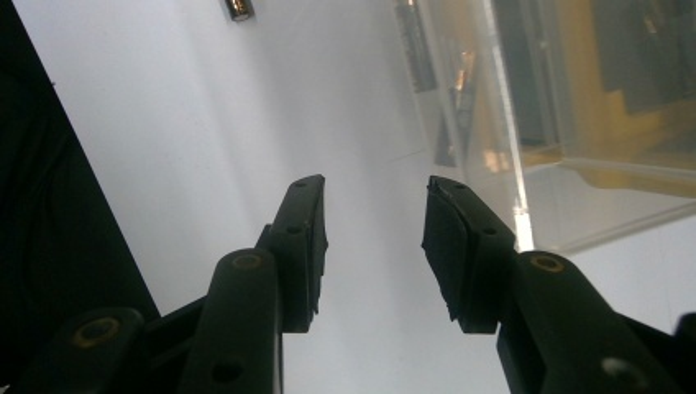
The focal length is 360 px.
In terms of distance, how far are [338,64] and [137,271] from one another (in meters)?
0.223

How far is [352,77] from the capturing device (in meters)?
0.272

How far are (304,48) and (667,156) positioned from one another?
0.227 m

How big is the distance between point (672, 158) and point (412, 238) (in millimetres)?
176

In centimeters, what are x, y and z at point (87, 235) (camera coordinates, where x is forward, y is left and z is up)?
(33.8, 24.8, -3.7)

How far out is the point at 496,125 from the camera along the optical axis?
0.274 metres

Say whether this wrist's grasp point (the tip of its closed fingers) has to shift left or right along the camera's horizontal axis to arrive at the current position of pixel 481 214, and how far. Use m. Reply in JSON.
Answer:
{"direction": "right", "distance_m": 0.023}

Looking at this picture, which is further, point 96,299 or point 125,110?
point 96,299

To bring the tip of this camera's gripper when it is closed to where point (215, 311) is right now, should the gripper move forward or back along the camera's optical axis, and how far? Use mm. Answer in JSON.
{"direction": "back", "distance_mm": 54}

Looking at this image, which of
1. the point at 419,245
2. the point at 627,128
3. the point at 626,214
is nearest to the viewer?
the point at 627,128

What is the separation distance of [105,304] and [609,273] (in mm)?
491

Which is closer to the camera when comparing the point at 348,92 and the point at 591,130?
the point at 591,130

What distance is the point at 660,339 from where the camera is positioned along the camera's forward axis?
5.8cm

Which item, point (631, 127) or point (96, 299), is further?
point (96, 299)

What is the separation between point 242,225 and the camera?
281 mm

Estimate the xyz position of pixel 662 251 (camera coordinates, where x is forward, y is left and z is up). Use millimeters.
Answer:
(346, -308, -54)

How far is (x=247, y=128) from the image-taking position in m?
0.267

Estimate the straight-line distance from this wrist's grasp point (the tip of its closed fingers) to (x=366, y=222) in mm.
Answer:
184

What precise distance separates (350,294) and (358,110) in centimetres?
15.4

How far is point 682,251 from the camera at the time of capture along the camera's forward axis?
1.147ft

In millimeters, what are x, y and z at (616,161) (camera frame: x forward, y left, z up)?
(174, -133, 17)

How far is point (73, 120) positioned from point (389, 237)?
250 mm

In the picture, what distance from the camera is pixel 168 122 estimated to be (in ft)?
0.847

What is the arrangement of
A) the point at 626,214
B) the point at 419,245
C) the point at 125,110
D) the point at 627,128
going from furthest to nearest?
the point at 626,214, the point at 419,245, the point at 125,110, the point at 627,128

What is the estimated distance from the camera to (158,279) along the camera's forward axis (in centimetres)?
27.9

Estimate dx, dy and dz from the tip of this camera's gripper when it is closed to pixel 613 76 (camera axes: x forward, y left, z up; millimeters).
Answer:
(62, -122, 66)

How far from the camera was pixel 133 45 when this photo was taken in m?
0.245
